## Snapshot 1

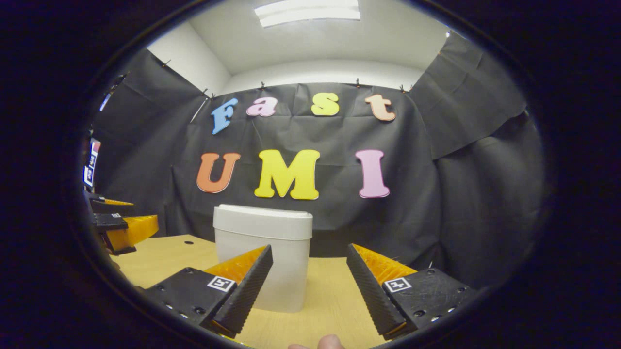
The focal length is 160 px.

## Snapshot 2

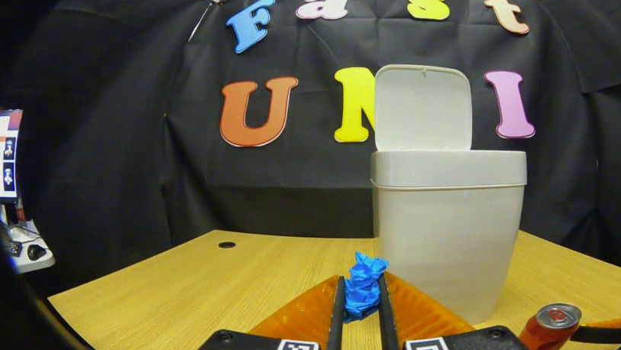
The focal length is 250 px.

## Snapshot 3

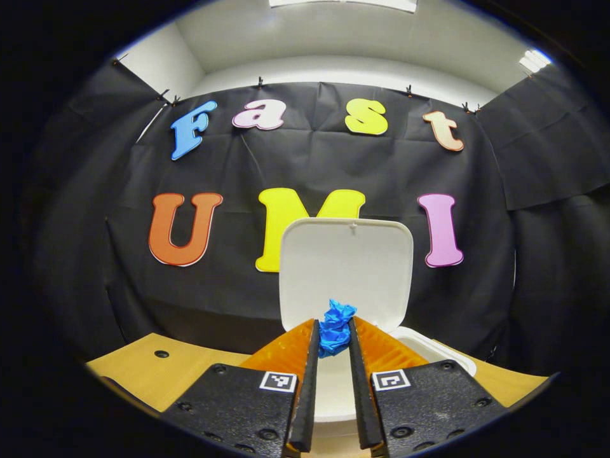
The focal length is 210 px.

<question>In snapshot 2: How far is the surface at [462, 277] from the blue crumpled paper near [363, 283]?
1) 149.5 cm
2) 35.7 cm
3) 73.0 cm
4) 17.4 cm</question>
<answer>4</answer>
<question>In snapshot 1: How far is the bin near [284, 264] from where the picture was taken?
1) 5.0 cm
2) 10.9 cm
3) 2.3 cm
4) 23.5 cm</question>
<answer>4</answer>
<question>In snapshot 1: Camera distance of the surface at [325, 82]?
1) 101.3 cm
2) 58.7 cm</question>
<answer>1</answer>
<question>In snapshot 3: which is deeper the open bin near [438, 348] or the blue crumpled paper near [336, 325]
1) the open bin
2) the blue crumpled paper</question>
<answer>1</answer>
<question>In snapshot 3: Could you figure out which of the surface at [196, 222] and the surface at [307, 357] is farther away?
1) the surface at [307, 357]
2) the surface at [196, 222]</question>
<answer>2</answer>
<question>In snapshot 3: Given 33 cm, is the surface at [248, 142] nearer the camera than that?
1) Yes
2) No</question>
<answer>2</answer>
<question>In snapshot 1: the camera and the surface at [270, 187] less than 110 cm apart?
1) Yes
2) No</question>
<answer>1</answer>
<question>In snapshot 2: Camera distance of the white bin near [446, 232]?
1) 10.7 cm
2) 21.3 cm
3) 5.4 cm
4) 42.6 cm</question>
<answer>2</answer>
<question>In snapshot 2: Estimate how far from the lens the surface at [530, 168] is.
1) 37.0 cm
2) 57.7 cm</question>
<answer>2</answer>
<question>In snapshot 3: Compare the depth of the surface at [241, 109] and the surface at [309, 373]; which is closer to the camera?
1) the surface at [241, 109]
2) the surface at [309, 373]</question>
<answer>2</answer>
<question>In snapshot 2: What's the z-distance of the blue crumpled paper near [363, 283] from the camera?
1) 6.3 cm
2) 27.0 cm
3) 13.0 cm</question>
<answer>3</answer>
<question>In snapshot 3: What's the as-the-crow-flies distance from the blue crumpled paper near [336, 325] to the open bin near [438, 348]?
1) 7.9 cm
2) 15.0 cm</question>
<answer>2</answer>
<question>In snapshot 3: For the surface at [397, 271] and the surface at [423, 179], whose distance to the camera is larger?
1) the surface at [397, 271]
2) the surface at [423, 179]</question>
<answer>2</answer>
